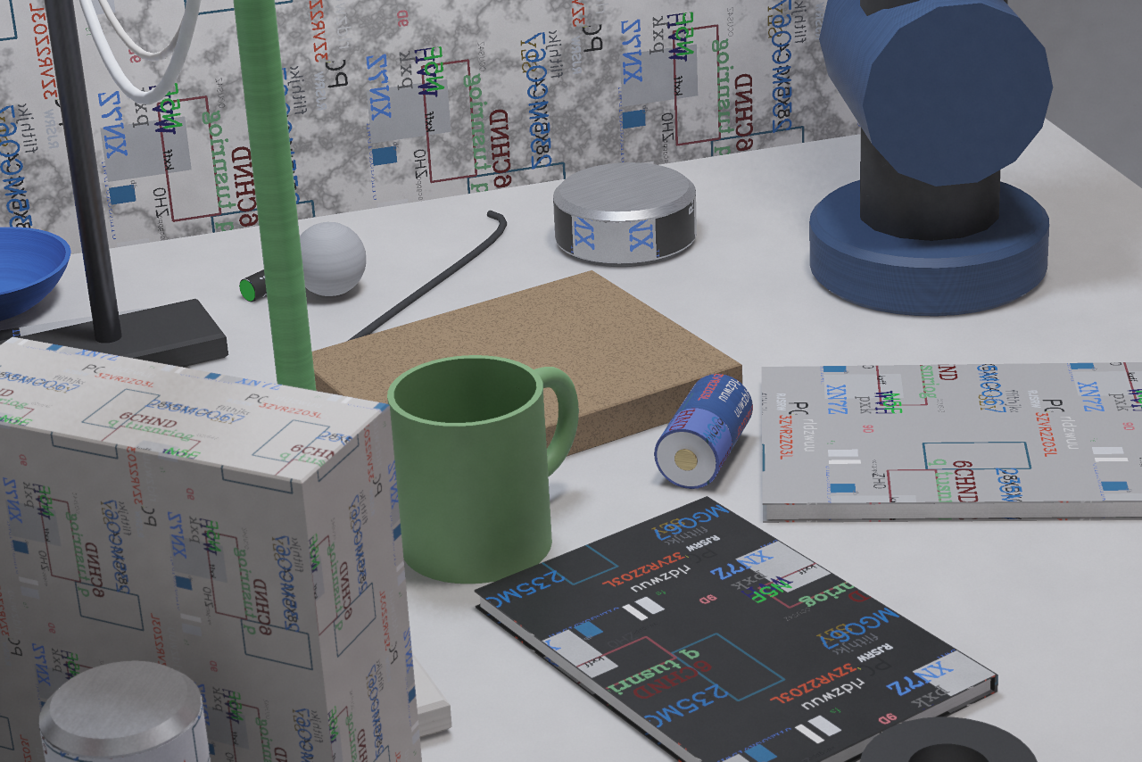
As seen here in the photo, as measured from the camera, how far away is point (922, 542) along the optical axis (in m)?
1.115

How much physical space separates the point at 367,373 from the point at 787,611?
0.304m

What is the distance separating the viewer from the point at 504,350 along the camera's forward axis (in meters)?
1.270

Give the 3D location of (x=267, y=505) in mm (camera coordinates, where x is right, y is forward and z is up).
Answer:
(-100, 794, -41)

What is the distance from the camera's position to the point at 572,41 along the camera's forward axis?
1.640 m

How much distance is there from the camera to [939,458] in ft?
3.819

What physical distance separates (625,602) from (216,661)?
0.270 meters

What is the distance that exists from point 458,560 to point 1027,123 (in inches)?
16.49

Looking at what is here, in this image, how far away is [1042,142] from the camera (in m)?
1.555

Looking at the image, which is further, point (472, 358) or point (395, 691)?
point (472, 358)

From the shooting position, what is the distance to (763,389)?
4.061ft

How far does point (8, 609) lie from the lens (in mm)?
871

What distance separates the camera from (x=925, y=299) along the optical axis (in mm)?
1322

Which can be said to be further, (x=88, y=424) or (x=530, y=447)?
(x=530, y=447)

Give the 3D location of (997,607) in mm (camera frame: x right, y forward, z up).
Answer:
(189, 1062, -100)

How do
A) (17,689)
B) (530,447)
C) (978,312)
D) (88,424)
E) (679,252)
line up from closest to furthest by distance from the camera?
(88,424) → (17,689) → (530,447) → (978,312) → (679,252)

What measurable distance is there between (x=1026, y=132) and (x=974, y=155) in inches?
1.19
